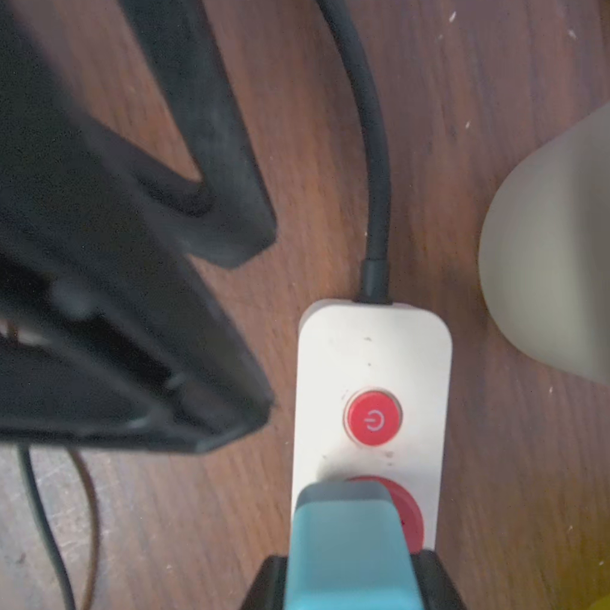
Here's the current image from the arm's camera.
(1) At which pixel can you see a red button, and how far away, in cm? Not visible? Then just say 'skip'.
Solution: (372, 418), 12.2cm
